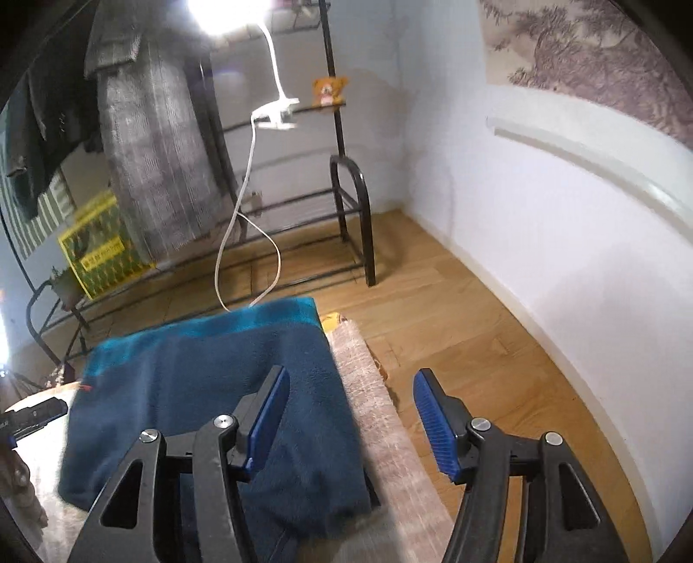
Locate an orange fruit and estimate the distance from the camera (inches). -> I can't tell, because I don't see any orange fruit.
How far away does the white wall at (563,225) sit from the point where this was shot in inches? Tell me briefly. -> About 17.2 inches from the camera.
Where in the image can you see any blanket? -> (318,419)
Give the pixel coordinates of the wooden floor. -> (476,328)
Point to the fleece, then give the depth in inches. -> (208,389), 6.7 inches
